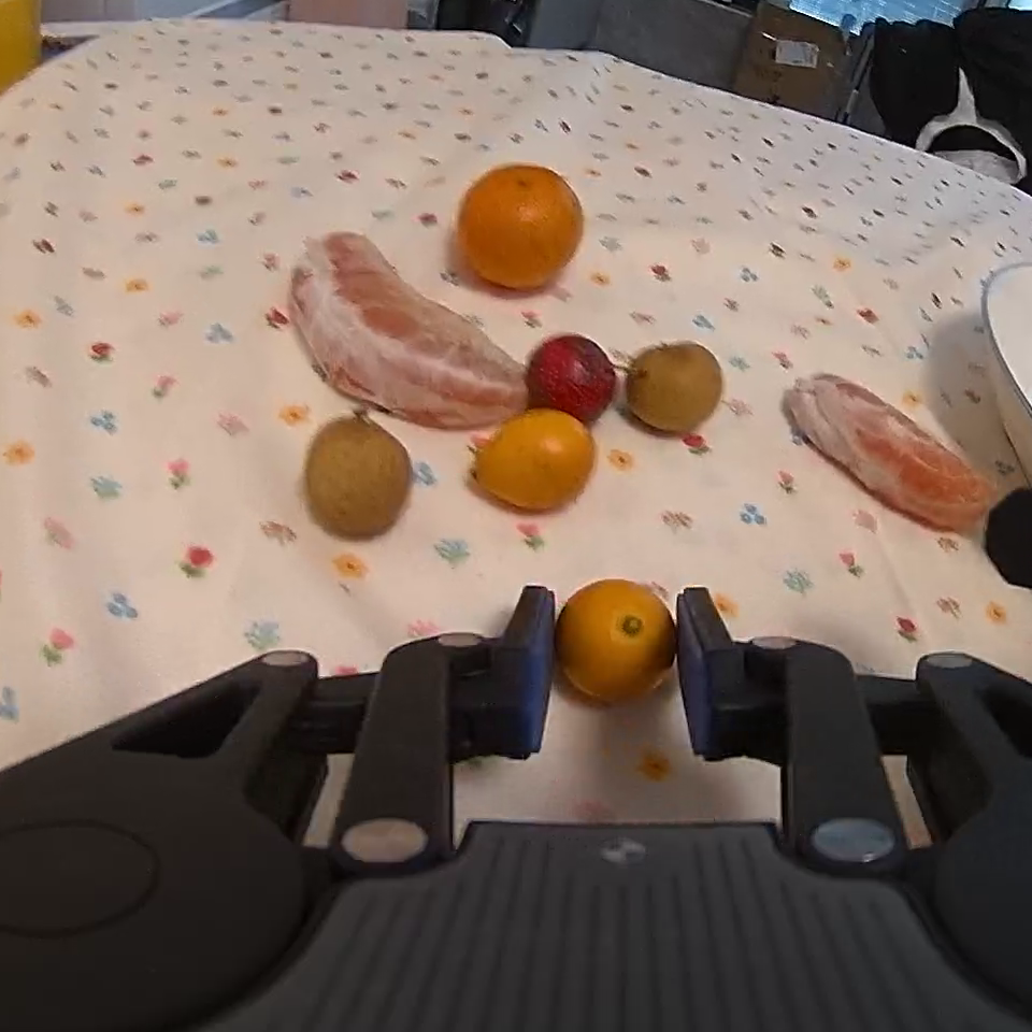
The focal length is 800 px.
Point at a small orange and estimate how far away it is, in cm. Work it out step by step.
Position in the image: (517, 230)
Endpoints: (507, 288), (531, 165)
Span in pixels = sqrt((531 - 507)^2 + (288 - 165)^2) = 125 px
True span: about 4.2 cm
Depth = focal length * true span / span in pixels = 800 * 4.2 / 125 = 26.9 cm
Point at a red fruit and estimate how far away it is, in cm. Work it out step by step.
Position in the image: (571, 375)
Endpoints: (528, 362), (615, 389)
Span in pixels = sqrt((615 - 528)^2 + (389 - 362)^2) = 91 px
True span: about 2.5 cm
Depth = focal length * true span / span in pixels = 800 * 2.5 / 91 = 22.0 cm
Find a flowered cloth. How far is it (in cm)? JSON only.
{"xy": [45, 404], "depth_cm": 17.1}
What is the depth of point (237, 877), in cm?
5.1
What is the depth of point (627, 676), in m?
0.14
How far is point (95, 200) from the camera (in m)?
0.24
